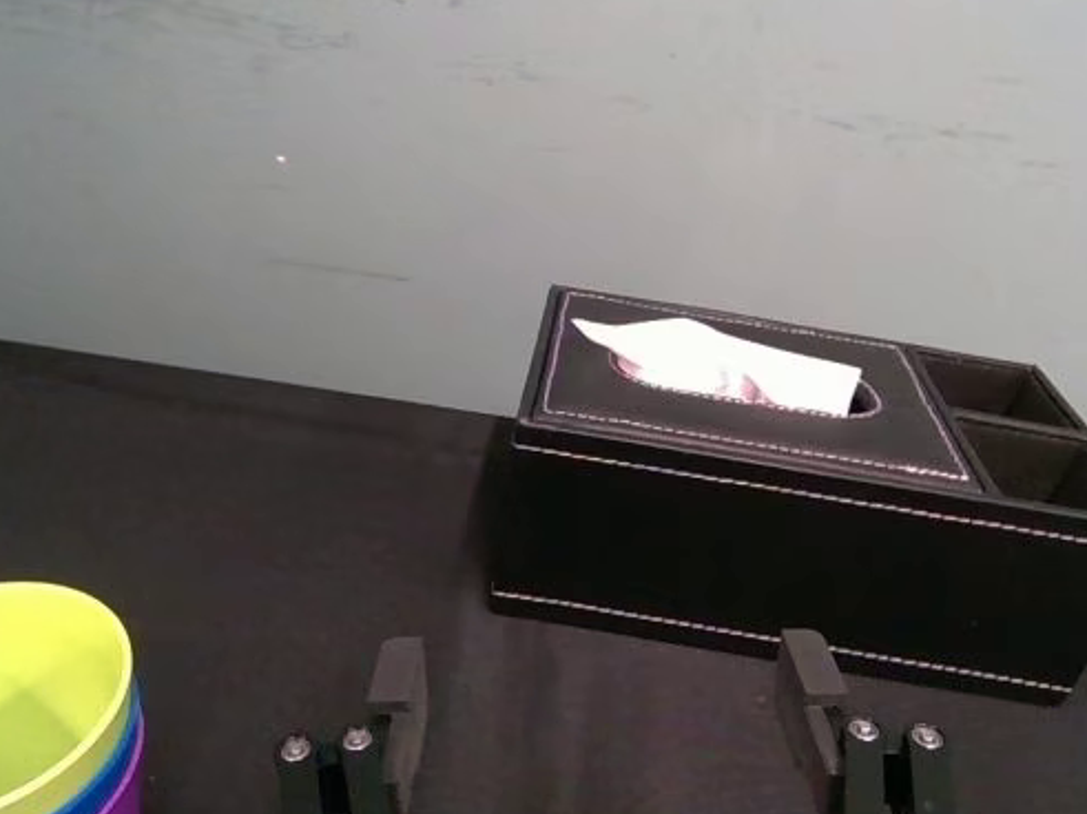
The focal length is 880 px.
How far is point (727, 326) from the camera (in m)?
0.390
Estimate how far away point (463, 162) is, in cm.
68.5
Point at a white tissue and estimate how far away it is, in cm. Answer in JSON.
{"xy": [718, 363], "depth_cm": 35.9}
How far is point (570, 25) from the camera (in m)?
0.626
